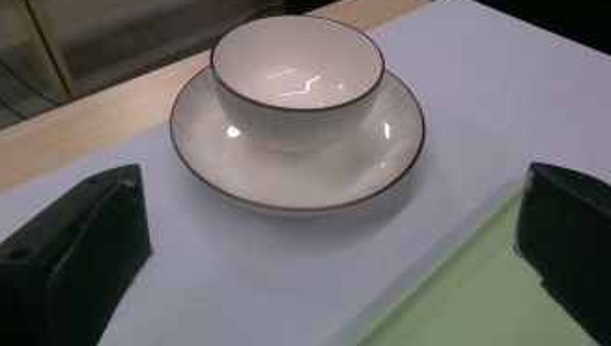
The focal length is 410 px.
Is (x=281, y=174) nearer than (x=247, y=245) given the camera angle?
No

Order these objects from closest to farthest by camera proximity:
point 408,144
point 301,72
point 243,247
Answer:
point 243,247, point 408,144, point 301,72

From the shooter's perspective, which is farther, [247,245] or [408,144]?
[408,144]

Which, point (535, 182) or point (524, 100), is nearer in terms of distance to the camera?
point (535, 182)

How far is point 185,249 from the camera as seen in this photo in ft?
0.812

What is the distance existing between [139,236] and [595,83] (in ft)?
1.456

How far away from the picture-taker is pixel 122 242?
0.257 ft

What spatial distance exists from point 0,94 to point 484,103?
4.872 ft

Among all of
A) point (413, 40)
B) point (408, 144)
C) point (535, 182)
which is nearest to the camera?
point (535, 182)

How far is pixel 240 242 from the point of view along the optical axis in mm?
253

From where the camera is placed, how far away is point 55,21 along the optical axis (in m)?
1.239

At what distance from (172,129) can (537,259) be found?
0.237 meters

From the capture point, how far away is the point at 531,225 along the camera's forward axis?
0.284 ft

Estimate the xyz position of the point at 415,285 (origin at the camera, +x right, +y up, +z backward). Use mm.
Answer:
(59, -61, -225)

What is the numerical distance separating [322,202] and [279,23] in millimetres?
140

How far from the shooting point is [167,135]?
1.028 ft

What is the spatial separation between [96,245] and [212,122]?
0.820ft

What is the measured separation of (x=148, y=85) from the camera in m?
0.395

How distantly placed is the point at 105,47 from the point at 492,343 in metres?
1.604

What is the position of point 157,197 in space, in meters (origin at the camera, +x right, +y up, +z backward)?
(-0.101, -0.016, -0.273)

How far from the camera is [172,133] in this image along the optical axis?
270 mm

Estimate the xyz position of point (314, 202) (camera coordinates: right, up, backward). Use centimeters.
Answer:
(0.6, -1.9, -26.9)

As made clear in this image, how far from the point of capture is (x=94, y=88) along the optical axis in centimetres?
140.4
